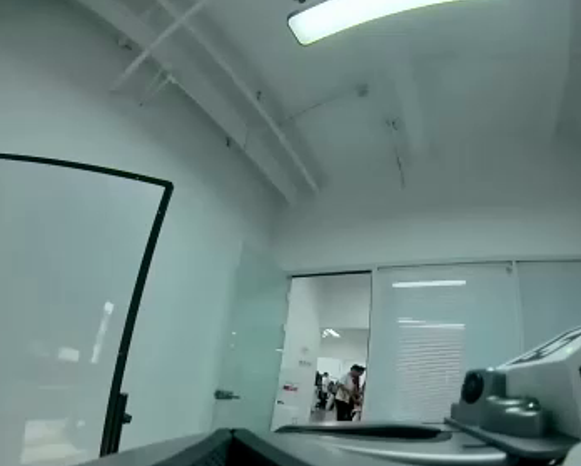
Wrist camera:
Input: is the camera less than 1 m away from the spot at <404, 231>
Output: no
Input: Depth reading at the spot at <346, 201>?
Output: ~2.8 m
Input: More than 1.8 m between the camera and the spot at <366, 254>?
Output: yes
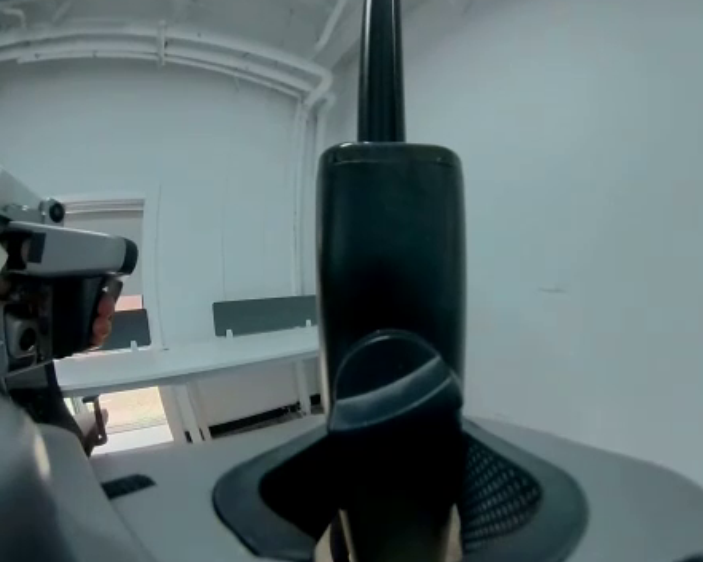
Input: is the camera less than 4.1 m away from the spot at <225, 266>
Output: yes
Input: Depth reading at the spot at <225, 148>?
Output: ~1.6 m
Input: More than 4.1 m between the camera and the spot at <246, 164>?
Output: no
